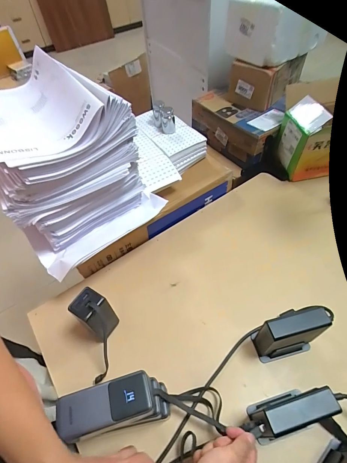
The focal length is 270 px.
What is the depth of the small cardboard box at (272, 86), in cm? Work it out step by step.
Edges: (228, 84), (299, 79)
Real size ≈ 23.8 cm
Size in pixels = √((299 - 228)² + (84 - 79)²) = 71 px
Distance from the camera = focal length · real size / size in pixels = 270 · 23.8 / 71 = 90.5 cm
